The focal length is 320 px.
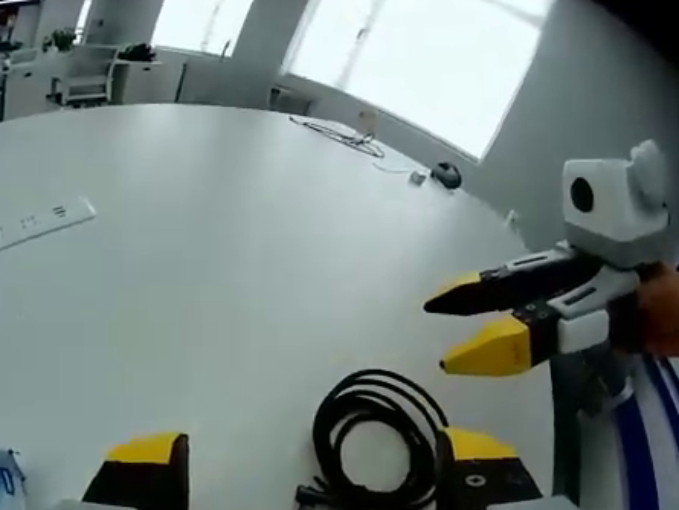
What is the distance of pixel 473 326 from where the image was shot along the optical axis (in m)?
0.41

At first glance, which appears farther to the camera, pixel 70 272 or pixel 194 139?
pixel 194 139

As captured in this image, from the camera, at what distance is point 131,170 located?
395mm

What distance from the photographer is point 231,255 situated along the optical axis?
320 mm

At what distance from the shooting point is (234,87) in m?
2.55

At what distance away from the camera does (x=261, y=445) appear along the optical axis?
17.0cm

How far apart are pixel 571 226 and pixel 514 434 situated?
0.22 m

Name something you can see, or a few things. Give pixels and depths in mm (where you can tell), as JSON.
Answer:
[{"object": "coiled black cable", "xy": [373, 432]}, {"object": "white table", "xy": [197, 237], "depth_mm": 323}, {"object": "dark mouse", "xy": [444, 173], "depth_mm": 1353}]

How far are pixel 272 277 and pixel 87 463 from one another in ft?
0.79

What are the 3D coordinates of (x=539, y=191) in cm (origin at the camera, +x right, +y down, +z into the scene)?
(127.9, -43.9, 174.8)

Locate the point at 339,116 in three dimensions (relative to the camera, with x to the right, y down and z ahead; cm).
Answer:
(1.5, -102.9, 223.9)

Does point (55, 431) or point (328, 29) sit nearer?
point (55, 431)

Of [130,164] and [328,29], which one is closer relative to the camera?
[130,164]

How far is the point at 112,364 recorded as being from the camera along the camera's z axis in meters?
0.17

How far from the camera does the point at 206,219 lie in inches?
14.16

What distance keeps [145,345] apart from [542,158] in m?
2.18

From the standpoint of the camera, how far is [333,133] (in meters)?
1.30

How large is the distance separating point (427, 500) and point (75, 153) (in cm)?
63.2
